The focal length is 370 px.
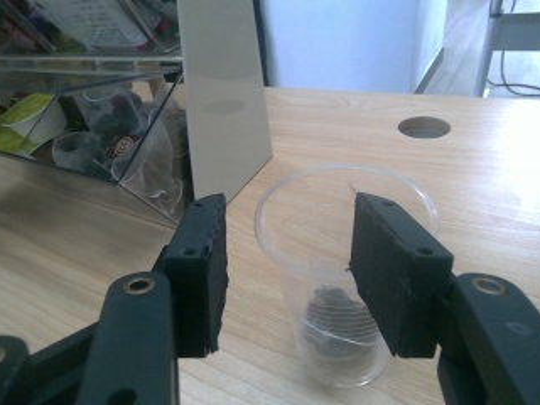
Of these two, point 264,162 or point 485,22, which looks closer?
point 264,162

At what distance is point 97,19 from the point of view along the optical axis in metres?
0.23

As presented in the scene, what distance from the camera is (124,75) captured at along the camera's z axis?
0.27 metres

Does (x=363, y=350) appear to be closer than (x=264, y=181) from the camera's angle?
Yes

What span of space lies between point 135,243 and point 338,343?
194 mm

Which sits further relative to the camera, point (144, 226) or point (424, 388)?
point (144, 226)

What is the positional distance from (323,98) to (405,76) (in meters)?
1.41

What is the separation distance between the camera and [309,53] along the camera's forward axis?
5.879 ft

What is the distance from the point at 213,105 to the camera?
27.3cm

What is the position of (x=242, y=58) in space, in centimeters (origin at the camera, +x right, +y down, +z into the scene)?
(-2.2, -11.5, 29.2)

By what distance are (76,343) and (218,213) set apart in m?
0.04

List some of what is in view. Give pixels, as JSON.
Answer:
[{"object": "clear plastic cup", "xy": [307, 279]}]

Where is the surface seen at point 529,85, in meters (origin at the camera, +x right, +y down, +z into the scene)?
(1.247, -0.565, 1.789)

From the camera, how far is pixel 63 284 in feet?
0.88

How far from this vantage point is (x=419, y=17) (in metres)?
1.58

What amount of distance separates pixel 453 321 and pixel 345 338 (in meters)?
0.09

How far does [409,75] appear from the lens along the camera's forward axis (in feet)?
5.51

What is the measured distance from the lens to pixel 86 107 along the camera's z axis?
0.27m
